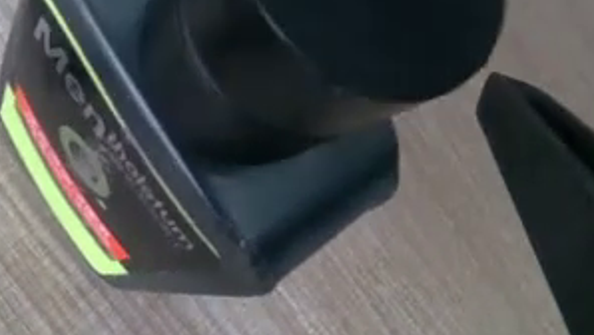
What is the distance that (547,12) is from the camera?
10.81 inches

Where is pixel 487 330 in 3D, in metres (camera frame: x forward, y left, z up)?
(0.224, -0.058, -0.051)

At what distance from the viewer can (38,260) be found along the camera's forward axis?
0.156 meters

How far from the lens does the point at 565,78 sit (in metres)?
0.269

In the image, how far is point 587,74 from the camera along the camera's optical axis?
0.277m

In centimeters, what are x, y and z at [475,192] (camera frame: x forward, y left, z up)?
(23.3, -5.8, -0.8)

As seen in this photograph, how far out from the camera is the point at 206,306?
17.7 centimetres

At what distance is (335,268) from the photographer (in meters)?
0.200

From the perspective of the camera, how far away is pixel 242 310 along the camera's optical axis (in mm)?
182

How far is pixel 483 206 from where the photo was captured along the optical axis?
0.767 ft

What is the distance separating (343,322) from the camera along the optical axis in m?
0.198
